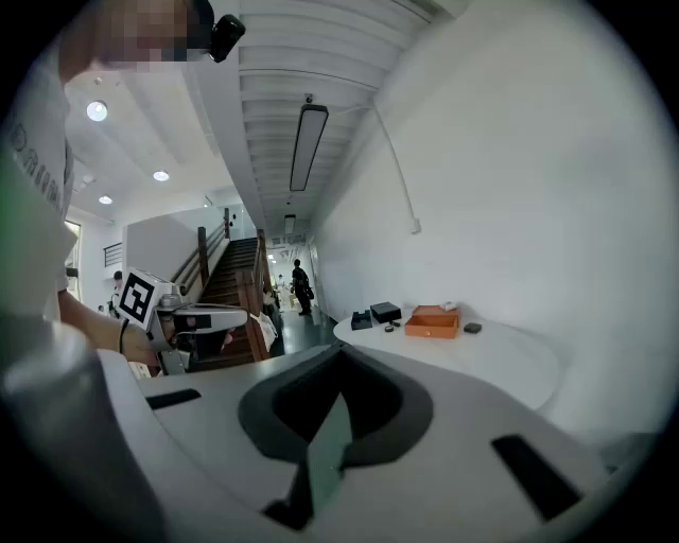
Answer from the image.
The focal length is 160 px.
Depth-wise, the point at (300, 328) exceeds the point at (422, 244) by 7.8 feet.
The picture puts the staircase near (229, 279) at a depth of 10.9 feet.
The depth of the point at (388, 257) is 4.4 feet.
The distance of the staircase near (229, 279) from the point at (331, 135) is about 11.6 feet.
Taking the point at (449, 297) as the reference, the point at (280, 281) is farther away by 12.1 feet.
The point at (404, 216) lies at roughly 3.6 feet from the camera.
